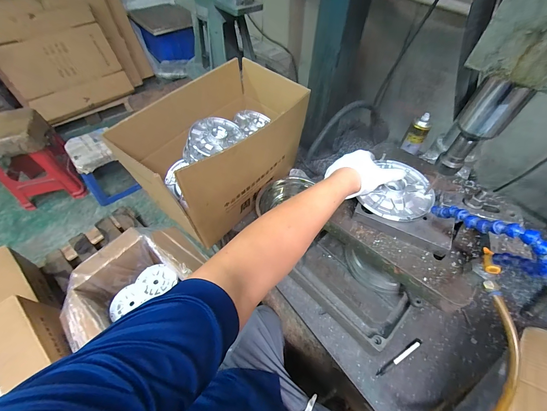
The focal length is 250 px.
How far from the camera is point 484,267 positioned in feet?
1.177

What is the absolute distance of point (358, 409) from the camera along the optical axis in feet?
3.032

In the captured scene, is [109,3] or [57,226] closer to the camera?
[57,226]

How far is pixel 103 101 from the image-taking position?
193.5cm

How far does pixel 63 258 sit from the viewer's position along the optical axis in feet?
4.213

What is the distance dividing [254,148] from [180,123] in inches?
12.17

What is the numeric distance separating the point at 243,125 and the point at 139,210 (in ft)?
3.981

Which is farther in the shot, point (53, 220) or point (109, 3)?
point (109, 3)

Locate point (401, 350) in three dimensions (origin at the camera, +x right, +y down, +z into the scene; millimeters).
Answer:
(302, 343, 604)

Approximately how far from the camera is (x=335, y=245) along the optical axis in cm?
68.7

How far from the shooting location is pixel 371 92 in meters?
1.177

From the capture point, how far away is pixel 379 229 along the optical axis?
1.442 feet

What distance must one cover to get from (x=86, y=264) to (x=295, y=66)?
4.734 ft

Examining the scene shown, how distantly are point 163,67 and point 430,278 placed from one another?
7.178 feet

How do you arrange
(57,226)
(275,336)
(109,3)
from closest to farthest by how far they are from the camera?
(275,336) → (57,226) → (109,3)

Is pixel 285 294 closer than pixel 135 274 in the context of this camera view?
Yes

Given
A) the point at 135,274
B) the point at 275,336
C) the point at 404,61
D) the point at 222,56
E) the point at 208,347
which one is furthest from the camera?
the point at 404,61

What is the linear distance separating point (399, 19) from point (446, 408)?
121.3 centimetres

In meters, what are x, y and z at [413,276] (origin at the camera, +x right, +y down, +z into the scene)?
(0.214, 0.108, 0.389)

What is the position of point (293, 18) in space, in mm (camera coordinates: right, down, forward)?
(103, -980, 1340)

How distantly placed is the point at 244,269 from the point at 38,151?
5.385 feet

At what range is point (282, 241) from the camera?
31.9 centimetres

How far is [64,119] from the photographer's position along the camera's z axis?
173.0 cm
